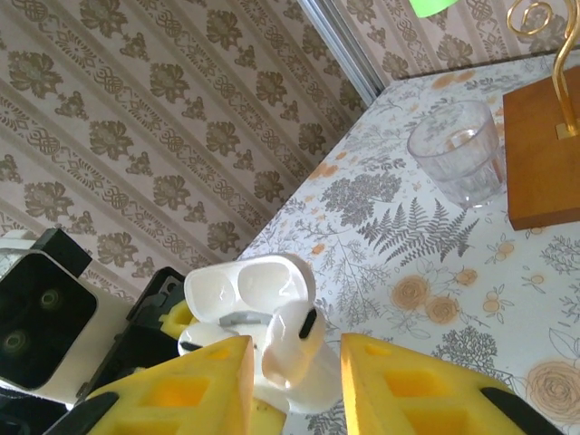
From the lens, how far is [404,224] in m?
0.438

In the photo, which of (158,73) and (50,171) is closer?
(50,171)

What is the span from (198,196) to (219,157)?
8.6 centimetres

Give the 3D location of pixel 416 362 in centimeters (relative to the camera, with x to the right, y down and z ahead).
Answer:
(2.6, 3.0, 7.3)

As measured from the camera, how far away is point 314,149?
78.2 cm

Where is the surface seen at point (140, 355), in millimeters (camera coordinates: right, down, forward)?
(-71, 64, 163)

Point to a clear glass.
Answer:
(458, 149)

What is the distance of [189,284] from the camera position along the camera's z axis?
0.449 ft

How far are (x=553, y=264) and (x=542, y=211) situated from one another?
48 mm

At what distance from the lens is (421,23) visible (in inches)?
23.40

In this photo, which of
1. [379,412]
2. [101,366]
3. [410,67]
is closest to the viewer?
[379,412]

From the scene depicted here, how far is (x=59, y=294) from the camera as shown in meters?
0.140

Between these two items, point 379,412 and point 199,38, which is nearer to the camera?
point 379,412

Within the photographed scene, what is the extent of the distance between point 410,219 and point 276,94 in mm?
417

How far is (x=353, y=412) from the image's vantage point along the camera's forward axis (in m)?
0.078

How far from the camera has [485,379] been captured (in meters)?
0.066

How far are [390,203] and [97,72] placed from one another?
20.04 inches

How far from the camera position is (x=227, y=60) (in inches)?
25.98
